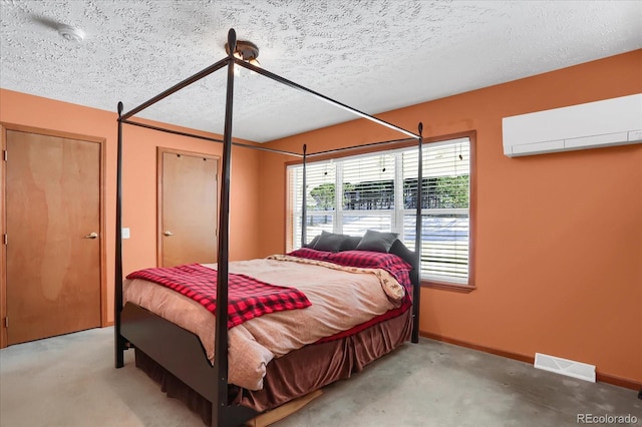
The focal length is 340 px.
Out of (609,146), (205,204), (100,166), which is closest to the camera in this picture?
(609,146)

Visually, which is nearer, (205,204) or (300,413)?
(300,413)

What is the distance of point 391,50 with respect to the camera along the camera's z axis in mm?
2436

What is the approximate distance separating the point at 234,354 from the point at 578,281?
8.64ft

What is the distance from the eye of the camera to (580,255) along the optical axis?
103 inches

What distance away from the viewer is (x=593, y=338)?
2.56 m

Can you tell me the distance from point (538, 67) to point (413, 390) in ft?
8.85

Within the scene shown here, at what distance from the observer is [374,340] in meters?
2.78

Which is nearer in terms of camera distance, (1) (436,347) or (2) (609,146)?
(2) (609,146)

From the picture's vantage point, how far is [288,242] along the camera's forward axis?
5.00m

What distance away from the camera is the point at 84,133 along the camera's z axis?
3658 millimetres

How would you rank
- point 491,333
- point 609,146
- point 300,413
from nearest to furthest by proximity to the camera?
point 300,413 < point 609,146 < point 491,333

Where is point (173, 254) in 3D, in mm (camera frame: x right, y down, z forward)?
(-1935, 531, 4383)

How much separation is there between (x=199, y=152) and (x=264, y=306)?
3.29m

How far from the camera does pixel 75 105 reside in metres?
3.59

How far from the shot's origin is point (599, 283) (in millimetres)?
2547

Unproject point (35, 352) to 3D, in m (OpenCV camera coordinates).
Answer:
(-2.62, 1.27, 3.07)

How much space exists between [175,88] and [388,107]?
237 centimetres

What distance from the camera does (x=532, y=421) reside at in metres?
2.03

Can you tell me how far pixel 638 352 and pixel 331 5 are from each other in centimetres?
314

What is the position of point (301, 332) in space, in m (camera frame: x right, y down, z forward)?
(-0.12, 0.74, 2.09)

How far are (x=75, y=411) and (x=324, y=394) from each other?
159 centimetres

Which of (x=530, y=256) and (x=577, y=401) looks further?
(x=530, y=256)
